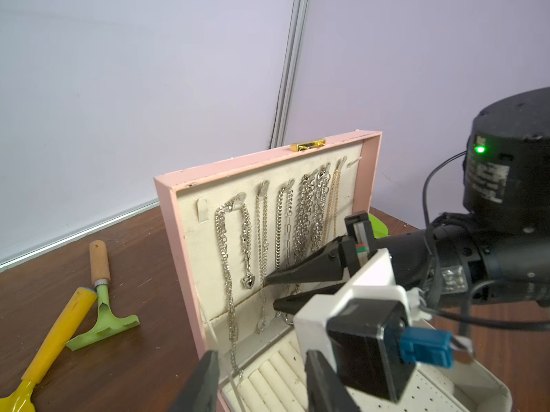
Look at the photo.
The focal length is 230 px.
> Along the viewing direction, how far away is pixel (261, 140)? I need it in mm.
Approximately 750 mm.
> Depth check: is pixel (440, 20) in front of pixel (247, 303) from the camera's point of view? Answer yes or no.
no
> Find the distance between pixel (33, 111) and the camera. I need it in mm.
Roughly 313 mm from the viewpoint.
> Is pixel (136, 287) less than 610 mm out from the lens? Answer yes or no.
yes
